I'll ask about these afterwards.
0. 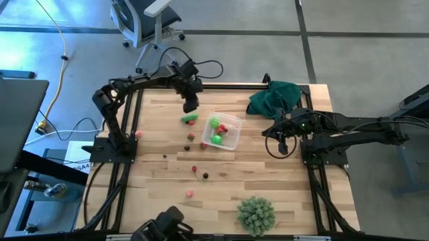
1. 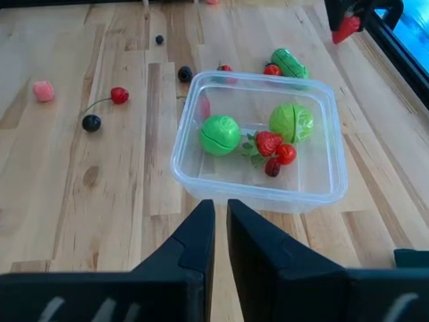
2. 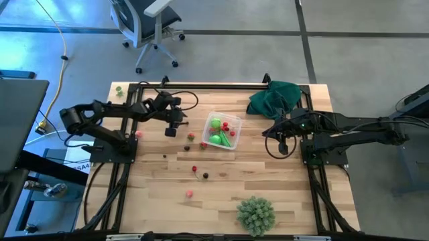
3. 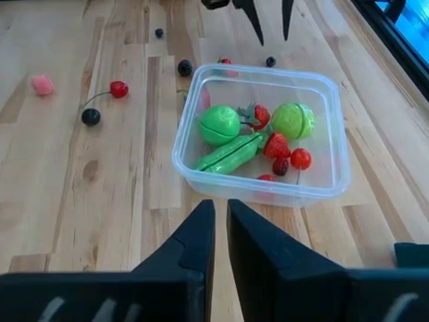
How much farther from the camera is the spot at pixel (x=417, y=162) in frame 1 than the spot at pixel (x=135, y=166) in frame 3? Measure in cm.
5.6 centimetres.

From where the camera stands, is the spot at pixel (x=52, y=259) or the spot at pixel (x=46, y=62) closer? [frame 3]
The spot at pixel (x=52, y=259).

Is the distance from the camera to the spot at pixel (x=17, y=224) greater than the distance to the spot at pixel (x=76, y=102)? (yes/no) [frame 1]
No.

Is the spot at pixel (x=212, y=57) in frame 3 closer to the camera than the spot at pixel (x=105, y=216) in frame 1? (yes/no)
No.

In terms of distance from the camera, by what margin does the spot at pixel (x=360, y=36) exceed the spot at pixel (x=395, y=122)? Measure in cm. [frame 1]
14.9 centimetres.

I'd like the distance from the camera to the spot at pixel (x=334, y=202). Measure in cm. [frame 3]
34.8 centimetres.

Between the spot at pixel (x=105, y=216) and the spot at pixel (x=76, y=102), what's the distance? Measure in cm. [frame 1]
20.3 centimetres.

